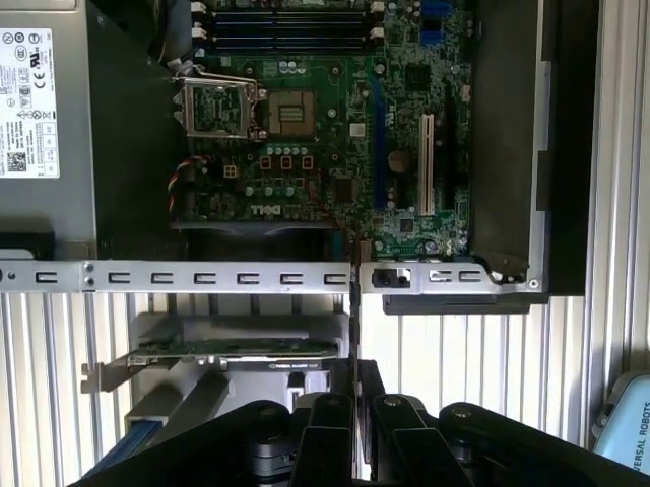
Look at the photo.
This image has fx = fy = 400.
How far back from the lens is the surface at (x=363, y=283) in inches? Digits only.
8.1
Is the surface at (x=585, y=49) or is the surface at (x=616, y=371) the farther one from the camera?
surface at (x=616, y=371)
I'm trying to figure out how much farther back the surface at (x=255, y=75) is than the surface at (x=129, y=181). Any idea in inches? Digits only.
3.8
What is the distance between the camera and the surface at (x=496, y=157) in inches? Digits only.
11.0
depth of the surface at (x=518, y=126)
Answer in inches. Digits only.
9.2
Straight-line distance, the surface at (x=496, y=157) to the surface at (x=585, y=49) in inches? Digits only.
3.6
